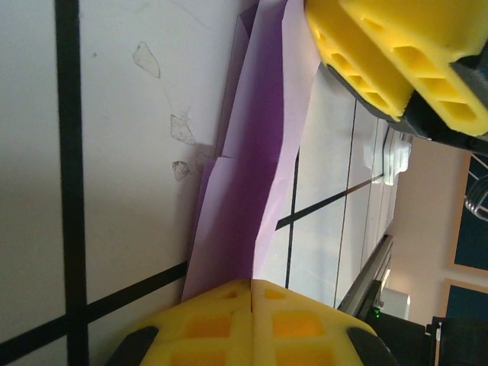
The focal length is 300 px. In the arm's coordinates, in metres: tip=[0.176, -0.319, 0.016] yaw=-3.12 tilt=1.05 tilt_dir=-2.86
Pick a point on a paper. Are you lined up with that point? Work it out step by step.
Paper: at (249, 179)
Spot straight below the gripper: (224, 286)
Error right in the image: about 0.010 m
Error up in the image: about 0.034 m
Image right, in the arm's axes = (cos(yaw), sin(yaw)) = (cos(-3.12), sin(-3.12)) = (-1.000, -0.022)
Image up, in the arm's axes = (-sin(yaw), cos(yaw)) = (0.022, -1.000)
Move = error right * image right + error up * image up = 0.010 * (-1.000, -0.022) + 0.034 * (0.022, -1.000) = (-0.009, -0.034) m
Target = tip + move = (0.176, -0.319) + (-0.009, -0.034) = (0.167, -0.353) m
Distance to move = sqrt((-0.009)^2 + (-0.034)^2) = 0.035 m
Lined up (within 0.02 m)? 0.035 >= 0.02, so no
